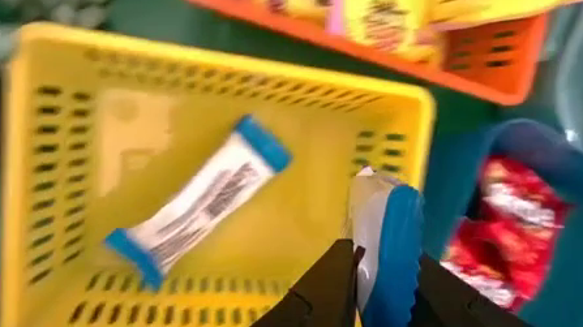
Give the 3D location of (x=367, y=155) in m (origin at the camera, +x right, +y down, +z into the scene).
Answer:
(0.038, -0.004, 0.211)

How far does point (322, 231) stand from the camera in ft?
0.747

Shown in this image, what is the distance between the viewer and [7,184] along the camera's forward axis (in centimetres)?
14.5

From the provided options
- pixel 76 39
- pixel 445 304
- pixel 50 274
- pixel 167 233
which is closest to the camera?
pixel 445 304

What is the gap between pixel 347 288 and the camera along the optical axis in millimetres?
74

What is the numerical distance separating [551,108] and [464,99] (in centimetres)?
5.6

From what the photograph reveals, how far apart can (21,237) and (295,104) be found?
125 mm

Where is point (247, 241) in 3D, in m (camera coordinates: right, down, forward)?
(-0.023, 0.041, 0.219)

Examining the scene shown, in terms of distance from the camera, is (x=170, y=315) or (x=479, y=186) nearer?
(x=170, y=315)

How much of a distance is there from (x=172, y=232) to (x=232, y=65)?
82 millimetres

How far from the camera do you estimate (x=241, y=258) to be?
0.218m

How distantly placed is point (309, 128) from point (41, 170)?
0.391 ft

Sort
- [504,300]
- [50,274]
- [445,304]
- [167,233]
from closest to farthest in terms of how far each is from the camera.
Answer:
[445,304] < [50,274] < [167,233] < [504,300]

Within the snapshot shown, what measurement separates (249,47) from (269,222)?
0.089 metres

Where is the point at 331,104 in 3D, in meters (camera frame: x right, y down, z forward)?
(0.020, -0.028, 0.202)

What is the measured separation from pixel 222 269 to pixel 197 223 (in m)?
0.034

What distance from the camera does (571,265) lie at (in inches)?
10.46

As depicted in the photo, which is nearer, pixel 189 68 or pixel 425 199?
pixel 189 68

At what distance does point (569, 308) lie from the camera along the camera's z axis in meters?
0.269

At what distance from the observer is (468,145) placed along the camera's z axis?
7.22 inches

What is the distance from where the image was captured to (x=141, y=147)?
20.5cm

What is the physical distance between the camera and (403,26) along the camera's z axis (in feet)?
0.646

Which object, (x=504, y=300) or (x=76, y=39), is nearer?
(x=76, y=39)
